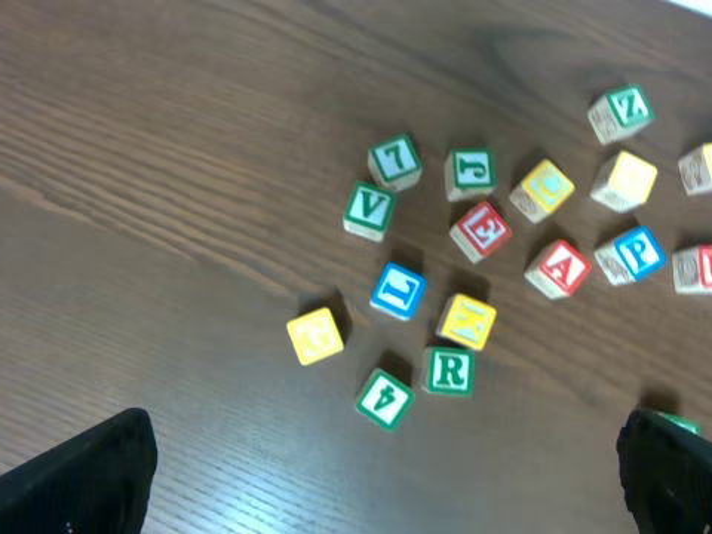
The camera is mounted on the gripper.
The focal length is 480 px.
Operator: please estimate depth for pixel (597, 389)
Use cm.
Robot: 34.5
Operator: What distance separates pixel (362, 97) from the camera? Use cm.
Robot: 38.3
Operator: What's the z-distance of pixel (662, 404) from the camera? Use cm.
Robot: 34.4
Operator: Say how far pixel (113, 408) is from pixel (597, 389). Use cm.
Robot: 34.7
Operator: What distance separates pixel (113, 408) from the camera? Use cm.
Robot: 34.4
Operator: For this image, determine the depth of pixel (95, 134). Use cm.
Robot: 37.8
Operator: Please verify whether the lens is less than 70 cm from pixel (558, 324). (yes/no)
Robot: Yes.
Operator: Report the depth value at pixel (390, 260). Use cm.
Robot: 36.1
